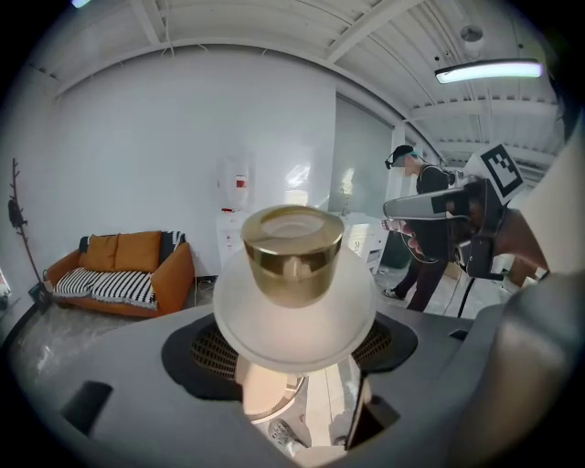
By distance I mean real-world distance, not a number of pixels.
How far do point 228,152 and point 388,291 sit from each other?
2.393m

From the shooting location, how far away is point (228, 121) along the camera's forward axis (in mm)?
1062

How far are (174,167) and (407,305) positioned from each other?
2.905m

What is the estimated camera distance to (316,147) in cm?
148.0

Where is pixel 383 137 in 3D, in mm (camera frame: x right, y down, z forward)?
(1714, -1815, 2025)

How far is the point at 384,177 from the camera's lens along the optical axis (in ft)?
7.619

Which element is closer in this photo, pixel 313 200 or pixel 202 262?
pixel 202 262

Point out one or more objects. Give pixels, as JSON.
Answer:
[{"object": "container", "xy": [291, 292]}]

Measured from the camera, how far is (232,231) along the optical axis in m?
1.112

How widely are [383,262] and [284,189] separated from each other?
1.839 m

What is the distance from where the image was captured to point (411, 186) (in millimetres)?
2859

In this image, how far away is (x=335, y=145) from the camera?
169.7cm

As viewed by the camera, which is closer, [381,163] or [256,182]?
[256,182]

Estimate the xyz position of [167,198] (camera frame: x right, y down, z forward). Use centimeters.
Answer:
(-122.6, -33.6, 105.6)

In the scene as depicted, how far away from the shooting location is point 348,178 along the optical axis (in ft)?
6.420

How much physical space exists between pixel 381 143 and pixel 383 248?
6.419ft

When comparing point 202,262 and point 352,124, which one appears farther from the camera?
point 352,124

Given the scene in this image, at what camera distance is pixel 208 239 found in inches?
52.48
